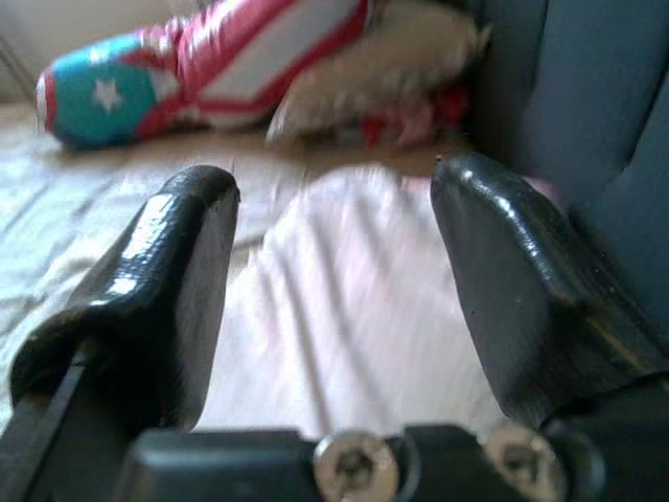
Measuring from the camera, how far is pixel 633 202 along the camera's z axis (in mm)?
438

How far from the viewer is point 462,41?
2.541 feet

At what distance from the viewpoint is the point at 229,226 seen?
3.62 inches

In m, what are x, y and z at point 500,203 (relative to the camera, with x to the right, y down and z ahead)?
(0.027, -0.007, 0.069)

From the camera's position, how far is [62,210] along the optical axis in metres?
0.834

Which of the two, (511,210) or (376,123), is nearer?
(511,210)

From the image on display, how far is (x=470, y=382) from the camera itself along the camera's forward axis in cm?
32.0

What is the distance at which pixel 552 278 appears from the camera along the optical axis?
5.8 centimetres

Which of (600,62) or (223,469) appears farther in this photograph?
(600,62)

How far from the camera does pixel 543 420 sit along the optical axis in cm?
6.4

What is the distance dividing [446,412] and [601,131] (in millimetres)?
382

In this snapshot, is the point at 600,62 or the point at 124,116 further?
the point at 124,116

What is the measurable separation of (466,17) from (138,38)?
0.726m

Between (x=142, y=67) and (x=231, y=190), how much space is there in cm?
102.4

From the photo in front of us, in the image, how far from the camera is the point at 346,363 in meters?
0.355

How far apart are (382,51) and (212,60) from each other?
35.3 cm

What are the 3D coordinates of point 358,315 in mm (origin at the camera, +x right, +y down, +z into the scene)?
(20, 67, 401)

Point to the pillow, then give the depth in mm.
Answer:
(382, 65), 800 mm
